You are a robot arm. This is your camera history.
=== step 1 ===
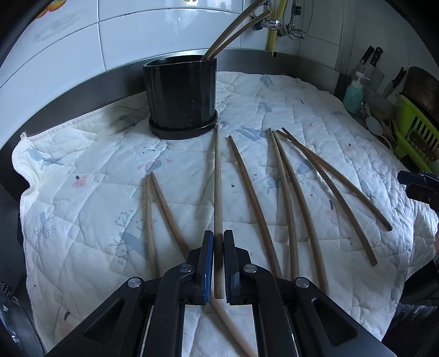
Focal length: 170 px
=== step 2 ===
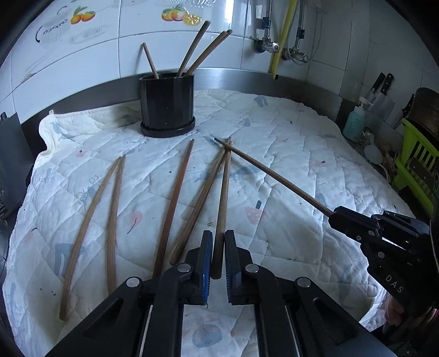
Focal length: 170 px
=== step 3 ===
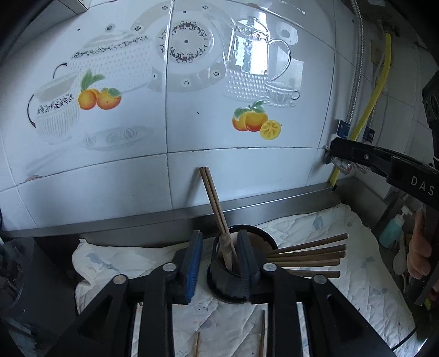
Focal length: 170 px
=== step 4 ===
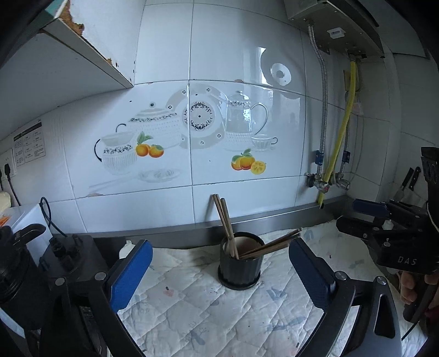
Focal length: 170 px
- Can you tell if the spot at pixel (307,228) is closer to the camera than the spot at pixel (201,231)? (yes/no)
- No.
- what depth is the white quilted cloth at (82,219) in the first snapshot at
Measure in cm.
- About 14.1 cm from the camera.
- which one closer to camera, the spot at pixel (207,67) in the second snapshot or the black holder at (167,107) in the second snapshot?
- The black holder at (167,107) in the second snapshot is closest.
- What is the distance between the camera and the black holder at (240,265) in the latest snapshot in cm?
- The camera is 34.0 cm from the black holder at (240,265) in the latest snapshot.
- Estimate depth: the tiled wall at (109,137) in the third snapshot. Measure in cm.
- It's 18.9 cm away.
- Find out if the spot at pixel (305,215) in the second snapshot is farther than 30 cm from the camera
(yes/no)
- No.
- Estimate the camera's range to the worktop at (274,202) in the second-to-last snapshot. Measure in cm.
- Around 35.0 cm.
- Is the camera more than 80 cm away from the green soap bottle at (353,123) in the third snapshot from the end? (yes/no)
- No.
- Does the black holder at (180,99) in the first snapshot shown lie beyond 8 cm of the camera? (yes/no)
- Yes.
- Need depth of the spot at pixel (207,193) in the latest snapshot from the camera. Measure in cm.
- 42.9 cm.
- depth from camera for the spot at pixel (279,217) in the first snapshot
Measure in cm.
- The camera is 15.5 cm from the spot at pixel (279,217) in the first snapshot.
